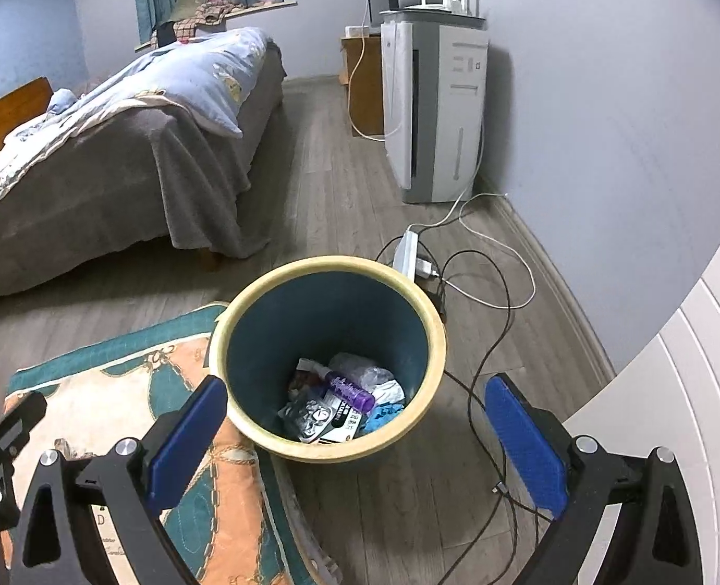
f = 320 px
[request] The white appliance near [434, 107] from the blister pack near [311, 418], distance? Give it in cm.
[reply] 79.7 centimetres
[request] Is the bed near [116, 148] nearer to the point the photo was taken from than the blister pack near [311, 418]?
[reply] no
[request] is the camera less than 80 centimetres away from the purple tube near [351, 389]
[reply] yes
[request] Answer this for the image: the white appliance near [434, 107] closer to the camera than the surface at [244, 402]?
[reply] no
[request] Check whether the distance from the camera to the power strip near [405, 253] is below 100 centimetres.
[reply] yes
[request] Can you tell how far the surface at [111, 457] is from the camera? Give it in cm.
[reply] 5.6 centimetres
[request] Find the depth of the surface at [500, 532]. Give it in cm.
[reply] 36.8 centimetres
[request] What distance separates the surface at [600, 402] from the camera? Give it in cm.
[reply] 34.5 centimetres
